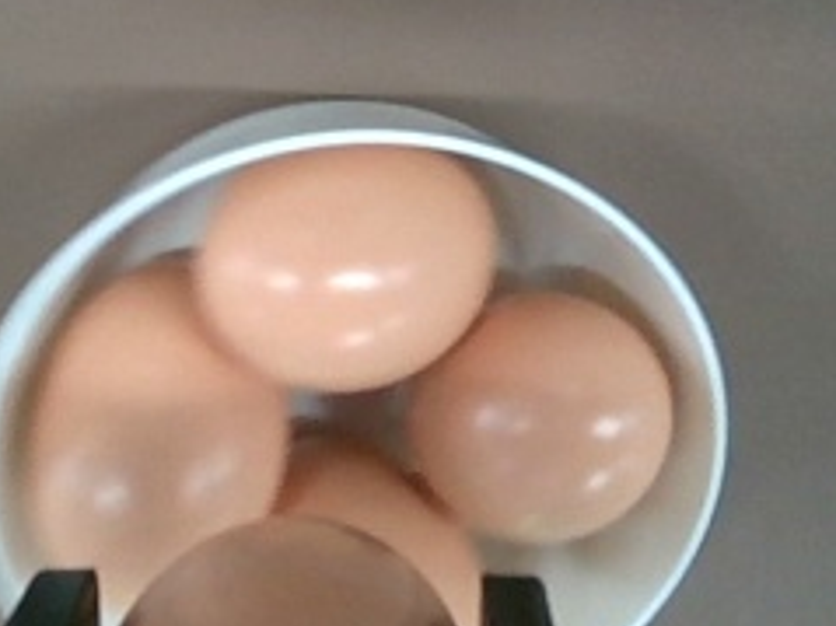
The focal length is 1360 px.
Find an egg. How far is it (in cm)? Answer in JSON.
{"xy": [348, 257], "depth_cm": 19.6}
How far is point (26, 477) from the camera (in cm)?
21.0
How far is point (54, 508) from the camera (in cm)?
20.7
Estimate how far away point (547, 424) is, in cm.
21.3
